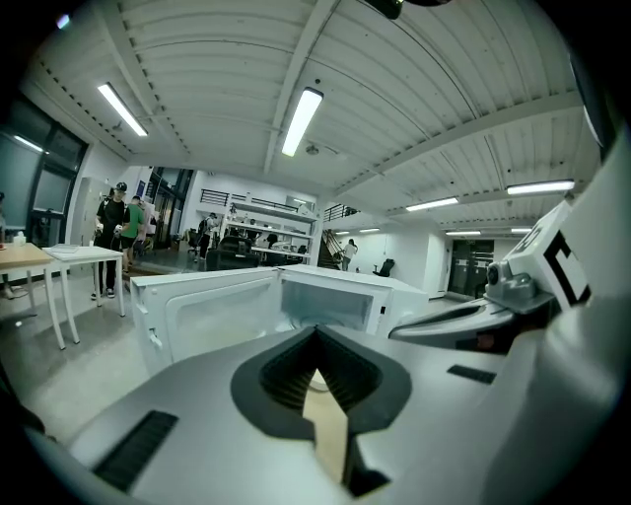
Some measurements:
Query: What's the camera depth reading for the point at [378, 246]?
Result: Around 5.18 m
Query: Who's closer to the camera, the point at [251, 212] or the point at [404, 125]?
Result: The point at [404, 125]
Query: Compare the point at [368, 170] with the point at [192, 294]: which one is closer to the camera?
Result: The point at [192, 294]
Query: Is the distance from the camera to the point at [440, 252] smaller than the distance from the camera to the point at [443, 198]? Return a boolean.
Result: False
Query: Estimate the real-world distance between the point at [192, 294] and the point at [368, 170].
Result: Around 3.39 m
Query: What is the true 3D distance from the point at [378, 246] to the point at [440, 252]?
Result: Around 2.44 m
